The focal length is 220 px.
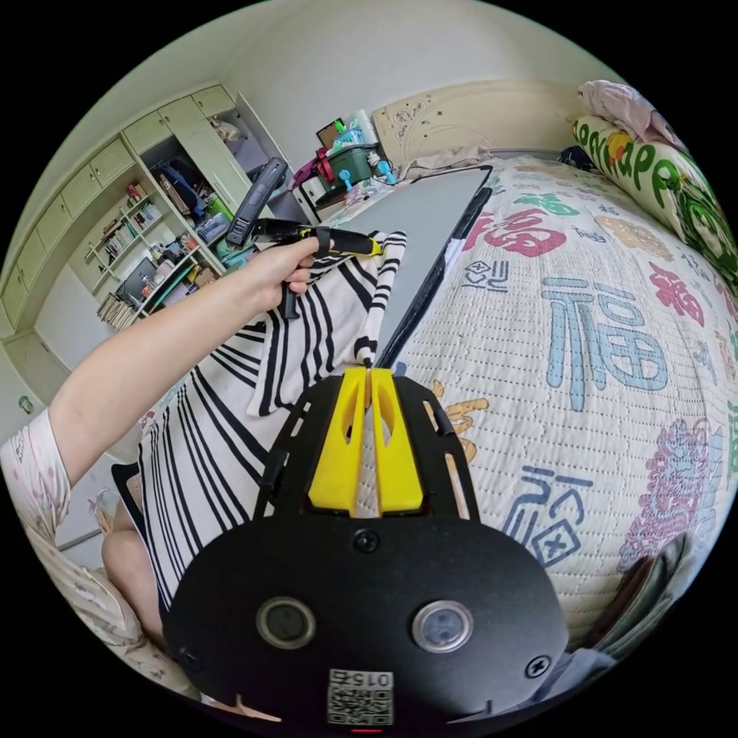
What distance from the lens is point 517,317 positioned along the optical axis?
11.14 inches

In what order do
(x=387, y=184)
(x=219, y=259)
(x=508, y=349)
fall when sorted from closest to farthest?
(x=508, y=349) < (x=387, y=184) < (x=219, y=259)

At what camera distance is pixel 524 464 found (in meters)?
0.18

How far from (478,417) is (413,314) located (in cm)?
20.9

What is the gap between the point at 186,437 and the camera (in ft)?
1.54

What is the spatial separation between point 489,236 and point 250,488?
73.8 cm

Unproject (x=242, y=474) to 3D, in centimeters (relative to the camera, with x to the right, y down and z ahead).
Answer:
(-21.1, 16.2, 30.6)

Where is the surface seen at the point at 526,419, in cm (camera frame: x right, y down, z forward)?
(17.8, 4.7, 20.6)

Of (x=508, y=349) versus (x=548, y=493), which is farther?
(x=508, y=349)

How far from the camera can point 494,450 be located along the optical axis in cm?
20.6

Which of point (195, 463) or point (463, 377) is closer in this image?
point (463, 377)

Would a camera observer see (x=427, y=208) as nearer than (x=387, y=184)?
Yes

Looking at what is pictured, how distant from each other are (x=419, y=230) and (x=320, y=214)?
9.377ft

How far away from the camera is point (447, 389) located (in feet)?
0.88

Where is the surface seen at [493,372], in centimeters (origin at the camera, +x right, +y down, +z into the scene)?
(16.1, -0.6, 25.5)

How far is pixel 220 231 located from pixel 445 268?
421.9 cm

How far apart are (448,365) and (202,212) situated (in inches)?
182.62

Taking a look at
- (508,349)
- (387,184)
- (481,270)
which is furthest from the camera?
(387,184)

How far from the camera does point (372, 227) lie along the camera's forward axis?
771 mm

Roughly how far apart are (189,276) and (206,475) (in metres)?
4.43

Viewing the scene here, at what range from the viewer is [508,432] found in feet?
0.69

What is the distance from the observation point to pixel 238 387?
1.522 ft

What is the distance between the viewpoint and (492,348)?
27.4 centimetres
